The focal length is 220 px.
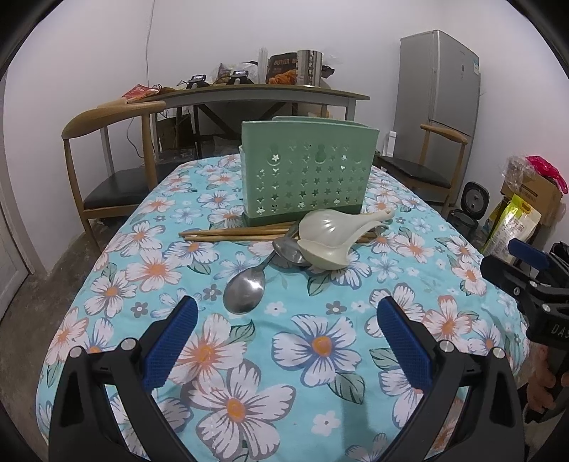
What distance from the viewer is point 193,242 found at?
0.844ft

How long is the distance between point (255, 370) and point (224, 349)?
0.03m

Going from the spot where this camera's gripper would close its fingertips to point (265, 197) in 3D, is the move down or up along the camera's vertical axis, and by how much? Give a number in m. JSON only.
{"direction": "up", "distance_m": 0.087}

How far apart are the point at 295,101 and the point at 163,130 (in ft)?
3.71

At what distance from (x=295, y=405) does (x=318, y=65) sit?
91.9cm

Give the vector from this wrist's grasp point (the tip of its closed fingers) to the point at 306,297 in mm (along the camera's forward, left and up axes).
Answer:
(66, -20, -19)

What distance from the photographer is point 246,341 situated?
0.508 ft

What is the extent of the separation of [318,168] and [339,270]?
0.431ft

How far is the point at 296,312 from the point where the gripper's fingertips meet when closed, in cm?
5.9

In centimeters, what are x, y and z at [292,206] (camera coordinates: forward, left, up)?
(28.7, -0.9, 4.3)

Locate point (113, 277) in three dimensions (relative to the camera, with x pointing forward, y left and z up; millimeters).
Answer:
(187, 191, -42)

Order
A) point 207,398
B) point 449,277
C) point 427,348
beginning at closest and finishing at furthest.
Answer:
point 427,348
point 207,398
point 449,277

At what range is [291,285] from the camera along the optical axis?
20.6 centimetres

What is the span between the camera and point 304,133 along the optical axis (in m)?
0.23

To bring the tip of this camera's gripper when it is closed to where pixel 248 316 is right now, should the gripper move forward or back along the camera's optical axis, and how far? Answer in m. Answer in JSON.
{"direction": "forward", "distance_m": 0.046}

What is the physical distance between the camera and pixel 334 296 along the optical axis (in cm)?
19.7

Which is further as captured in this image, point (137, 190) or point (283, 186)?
point (137, 190)

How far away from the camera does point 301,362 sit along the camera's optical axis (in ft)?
0.46

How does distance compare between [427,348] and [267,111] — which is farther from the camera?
[267,111]

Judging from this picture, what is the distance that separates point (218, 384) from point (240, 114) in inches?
72.11

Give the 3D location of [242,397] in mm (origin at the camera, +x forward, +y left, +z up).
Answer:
(116, 29, -106)

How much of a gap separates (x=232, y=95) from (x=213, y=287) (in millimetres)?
742

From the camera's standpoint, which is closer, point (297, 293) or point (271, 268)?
point (297, 293)

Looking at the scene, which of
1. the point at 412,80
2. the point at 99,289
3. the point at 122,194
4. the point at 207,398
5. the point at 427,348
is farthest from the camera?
the point at 412,80

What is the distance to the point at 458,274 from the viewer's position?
22.2 centimetres

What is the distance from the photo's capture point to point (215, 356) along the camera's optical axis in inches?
5.54

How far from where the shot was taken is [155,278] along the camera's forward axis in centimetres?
20.0
